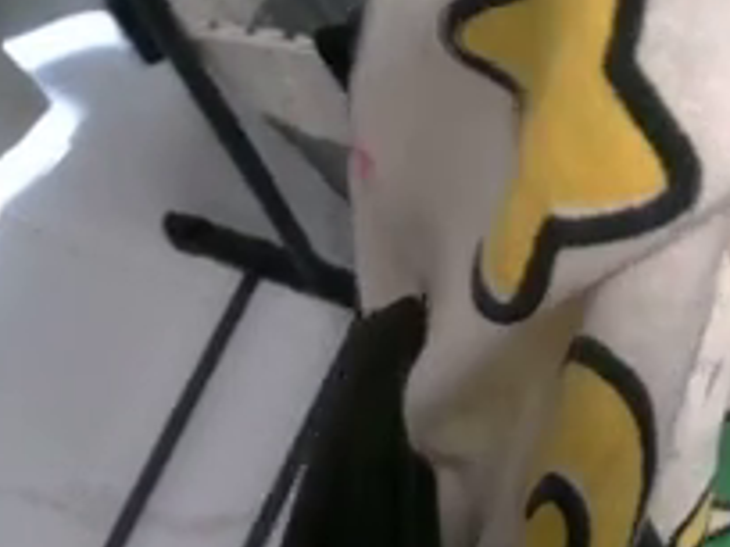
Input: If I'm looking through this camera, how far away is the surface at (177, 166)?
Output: Maybe 141.2 centimeters.
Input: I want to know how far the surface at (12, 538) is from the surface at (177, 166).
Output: Roughly 47.4 centimeters.
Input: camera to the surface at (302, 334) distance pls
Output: I'd estimate 129.1 centimeters.
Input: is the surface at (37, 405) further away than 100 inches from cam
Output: No
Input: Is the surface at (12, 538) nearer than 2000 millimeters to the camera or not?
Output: Yes
